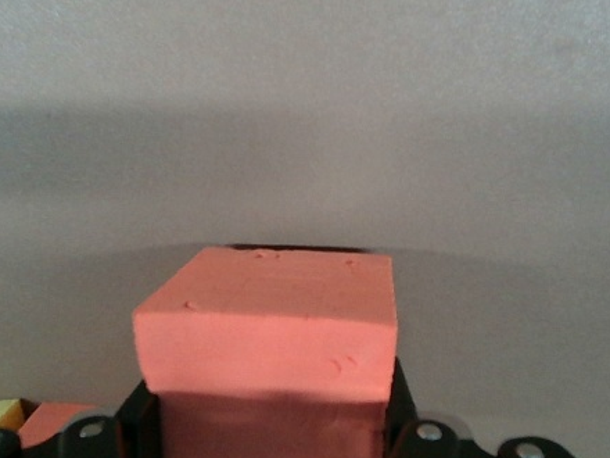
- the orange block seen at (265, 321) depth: 12 centimeters
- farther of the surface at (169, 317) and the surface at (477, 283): The surface at (477, 283)
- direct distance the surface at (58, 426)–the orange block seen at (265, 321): 12 centimeters
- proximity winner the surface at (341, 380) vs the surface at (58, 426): The surface at (341, 380)
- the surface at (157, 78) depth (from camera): 18 centimeters
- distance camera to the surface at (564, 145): 18 centimeters
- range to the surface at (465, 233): 19 centimeters
